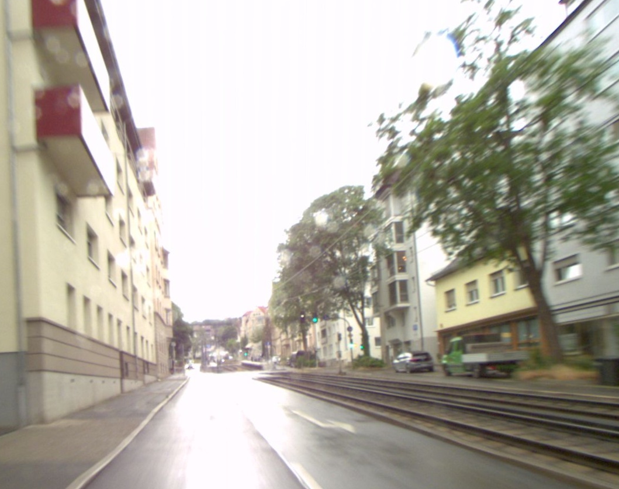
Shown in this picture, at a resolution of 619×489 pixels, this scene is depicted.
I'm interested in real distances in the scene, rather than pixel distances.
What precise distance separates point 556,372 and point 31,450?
21388 millimetres

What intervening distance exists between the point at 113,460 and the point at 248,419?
630 centimetres

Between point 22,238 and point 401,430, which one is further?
point 22,238

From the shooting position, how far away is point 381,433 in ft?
37.2

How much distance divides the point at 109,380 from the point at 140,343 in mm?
10136

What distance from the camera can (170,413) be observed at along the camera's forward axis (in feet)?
51.5

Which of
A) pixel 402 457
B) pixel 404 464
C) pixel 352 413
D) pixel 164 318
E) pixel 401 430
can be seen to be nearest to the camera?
pixel 404 464

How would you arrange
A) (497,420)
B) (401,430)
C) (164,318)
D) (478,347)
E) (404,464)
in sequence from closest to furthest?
(404,464), (401,430), (497,420), (478,347), (164,318)

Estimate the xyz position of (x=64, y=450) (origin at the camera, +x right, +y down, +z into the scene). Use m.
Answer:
(-4.57, 3.73, 8.72)

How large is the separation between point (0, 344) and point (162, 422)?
465cm

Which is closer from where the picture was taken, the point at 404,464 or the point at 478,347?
the point at 404,464

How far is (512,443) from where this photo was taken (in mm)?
10293

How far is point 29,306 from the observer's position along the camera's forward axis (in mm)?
12237

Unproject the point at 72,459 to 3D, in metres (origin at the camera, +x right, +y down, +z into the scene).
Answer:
(-4.02, 3.56, 7.97)

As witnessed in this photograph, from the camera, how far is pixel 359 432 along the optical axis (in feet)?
38.4

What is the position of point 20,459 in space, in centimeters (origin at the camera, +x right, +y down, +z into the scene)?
(-488, 353, 778)

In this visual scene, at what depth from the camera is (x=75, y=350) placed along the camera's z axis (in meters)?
15.0

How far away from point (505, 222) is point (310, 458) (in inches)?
805

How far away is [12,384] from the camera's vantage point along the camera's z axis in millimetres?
11715

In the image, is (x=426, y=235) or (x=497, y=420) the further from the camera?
(x=426, y=235)

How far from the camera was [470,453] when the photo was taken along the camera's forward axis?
9274 millimetres

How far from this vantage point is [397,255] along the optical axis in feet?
172

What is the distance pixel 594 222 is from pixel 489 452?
1712 cm
